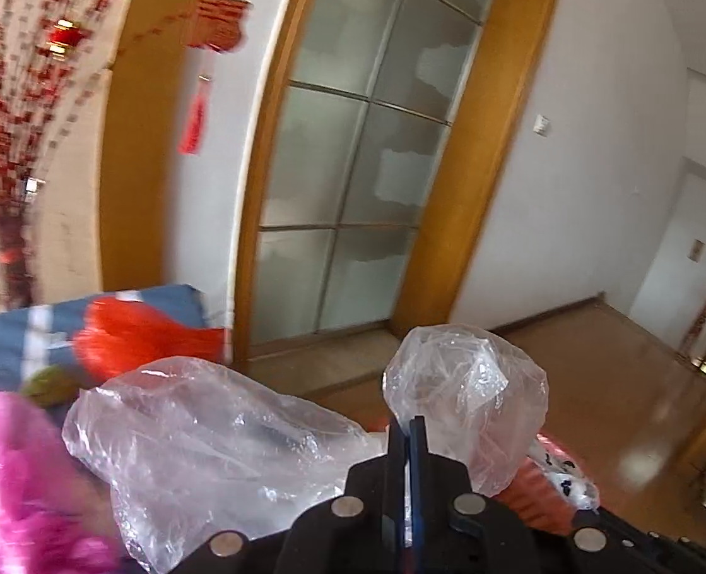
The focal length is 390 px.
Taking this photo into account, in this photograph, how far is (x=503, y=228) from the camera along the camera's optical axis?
168.3cm

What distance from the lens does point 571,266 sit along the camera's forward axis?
2.405m

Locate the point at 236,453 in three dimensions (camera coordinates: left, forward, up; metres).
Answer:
(0.052, 0.152, -0.070)

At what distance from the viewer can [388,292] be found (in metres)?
1.883

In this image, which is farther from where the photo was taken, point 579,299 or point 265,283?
point 579,299

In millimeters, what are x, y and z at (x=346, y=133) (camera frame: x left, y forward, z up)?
(35, 1328, 555)

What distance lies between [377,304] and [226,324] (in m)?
0.957

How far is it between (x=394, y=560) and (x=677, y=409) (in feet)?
9.599

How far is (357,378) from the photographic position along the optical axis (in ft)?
5.221

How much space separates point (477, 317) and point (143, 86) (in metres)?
1.781

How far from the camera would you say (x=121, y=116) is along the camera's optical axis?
632 millimetres

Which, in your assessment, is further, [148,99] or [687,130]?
[687,130]

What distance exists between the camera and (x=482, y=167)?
1449 mm

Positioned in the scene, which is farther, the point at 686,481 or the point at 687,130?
the point at 687,130

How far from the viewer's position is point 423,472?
8.6 cm

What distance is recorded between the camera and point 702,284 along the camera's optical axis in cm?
329.2

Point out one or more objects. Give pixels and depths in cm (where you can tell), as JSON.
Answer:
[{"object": "clear plastic bag", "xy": [205, 445]}, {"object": "spotted bag", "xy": [566, 477], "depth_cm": 18.5}]

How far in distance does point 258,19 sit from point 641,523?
208.2cm
